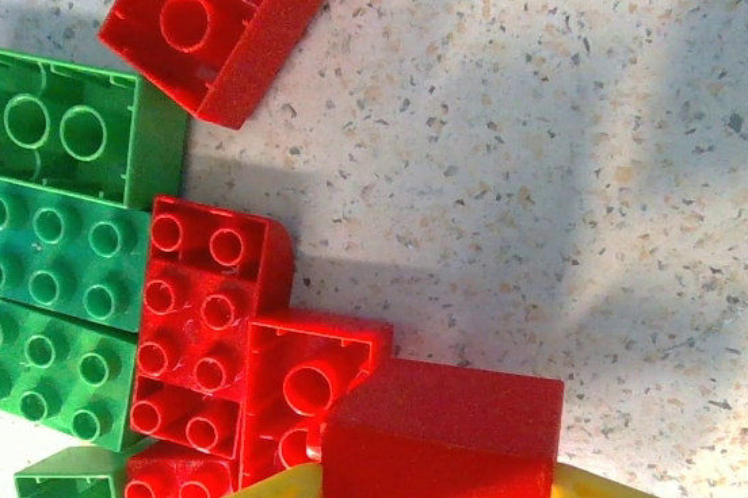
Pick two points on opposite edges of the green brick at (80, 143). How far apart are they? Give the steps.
Actual span ≈ 3.1 cm
Edges: (71, 194), (95, 68)
Span in pixels = √((95 − 71)² + (194 − 68)²) = 128 px
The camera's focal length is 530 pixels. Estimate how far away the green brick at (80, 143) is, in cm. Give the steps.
Distance = focal length × actual span ÷ span in pixels = 530 × 3.1 ÷ 128 = 12.8 cm
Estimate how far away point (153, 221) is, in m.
0.127
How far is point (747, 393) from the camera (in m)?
0.131
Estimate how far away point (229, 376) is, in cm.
13.0
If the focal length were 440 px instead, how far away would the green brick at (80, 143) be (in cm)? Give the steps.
Distance = focal length × actual span ÷ span in pixels = 440 × 3.1 ÷ 128 = 10.7 cm
